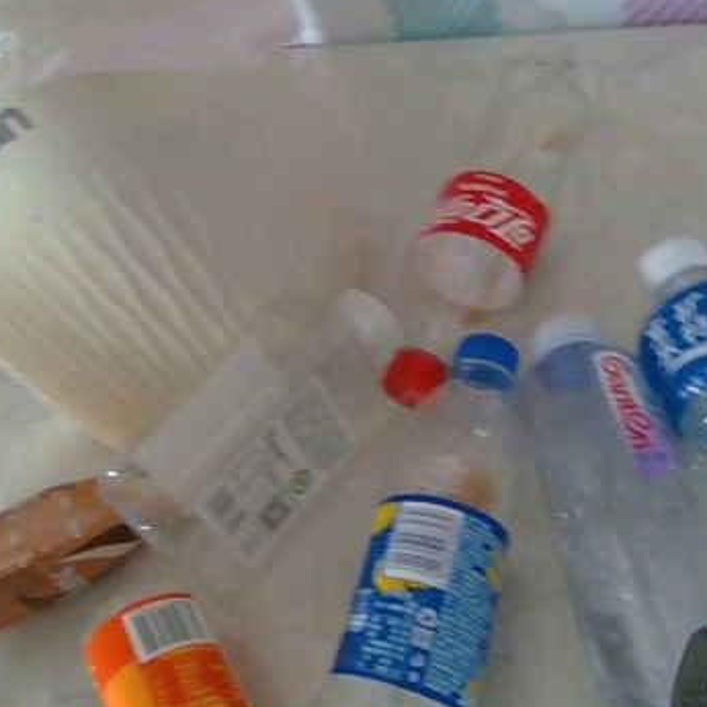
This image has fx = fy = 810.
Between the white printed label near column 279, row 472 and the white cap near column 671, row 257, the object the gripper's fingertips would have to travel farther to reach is the white cap.
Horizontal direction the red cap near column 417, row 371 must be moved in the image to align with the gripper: left.
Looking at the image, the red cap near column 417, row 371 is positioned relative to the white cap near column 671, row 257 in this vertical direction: down.
